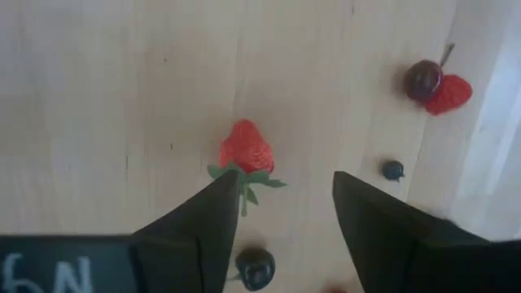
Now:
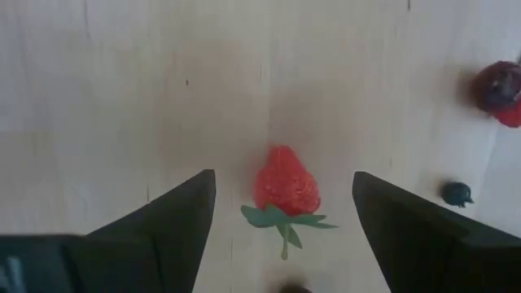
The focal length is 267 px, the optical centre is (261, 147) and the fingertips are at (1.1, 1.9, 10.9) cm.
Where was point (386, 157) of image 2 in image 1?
[335, 138]
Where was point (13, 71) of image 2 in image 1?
[12, 43]
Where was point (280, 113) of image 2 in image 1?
[246, 97]
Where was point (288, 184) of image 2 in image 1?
[247, 148]
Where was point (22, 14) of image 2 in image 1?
out of view
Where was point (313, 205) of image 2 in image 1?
[268, 166]
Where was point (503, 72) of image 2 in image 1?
[424, 69]
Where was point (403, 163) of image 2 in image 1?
[348, 144]
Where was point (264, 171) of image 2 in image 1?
[228, 139]
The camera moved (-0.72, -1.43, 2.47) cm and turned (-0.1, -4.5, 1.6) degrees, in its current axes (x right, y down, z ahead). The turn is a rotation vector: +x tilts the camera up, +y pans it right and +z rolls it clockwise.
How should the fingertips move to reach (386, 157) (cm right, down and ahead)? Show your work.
Match in image 1: (335, 138)
Lens distortion: small
Corrected for the turn = (335, 138) rotated by (0.1, 4.5, -1.6) degrees = (358, 135)
Disparity in x = 358 - 386 = -28 px
Pixels from centre = 358 - 261 = 97 px
Depth = (focal length × move right - pixels from centre × move ahead) / disparity = (267 × (-0.72) - 97 × 2.47) / (-28) = (-192.24 - 239.59) / (-28) = -431.83 / (-28) = 15.4 cm
Right of the camera = (x - centre x) × depth / focal length = (386 - 261) × 15.4 / 267 = 7.2 cm
Down from the camera = (y - centre y) × depth / focal length = (157 - 147) × 15.4 / 267 = 0.6 cm
From the fingertips = (right, down, depth) - fingertips = (7.2, 0.6, 15.4) - (1.1, 1.9, 10.9) = (6.1, -1.3, 4.5) cm
Between the fingers? no
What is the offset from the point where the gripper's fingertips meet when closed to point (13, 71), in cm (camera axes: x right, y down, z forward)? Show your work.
Match in image 1: (12, 43)
Lens distortion: small
Corrected for the turn = (12, 43) rotated by (0.1, 4.5, -1.6) degrees = (46, 56)
Disparity in x = 46 - 13 = 33 px
Pixels from centre = 46 - 261 = -215 px
Depth = (focal length × move right - pixels from centre × move ahead) / disparity = (267 × (-0.72) - (-215) × 2.47) / 33 = (-192.24 - (-531.05)) / 33 = 338.81 / 33 = 10.3 cm
Right of the camera = (x - centre x) × depth / focal length = (13 - 261) × 10.3 / 267 = -9.6 cm
Down from the camera = (y - centre y) × depth / focal length = (71 - 147) × 10.3 / 267 = -2.9 cm
From the fingertips = (right, down, depth) - fingertips = (-9.6, -2.9, 10.3) - (1.1, 1.9, 10.9) = (-10.7, -4.8, -0.6) cm
Between the fingers? no
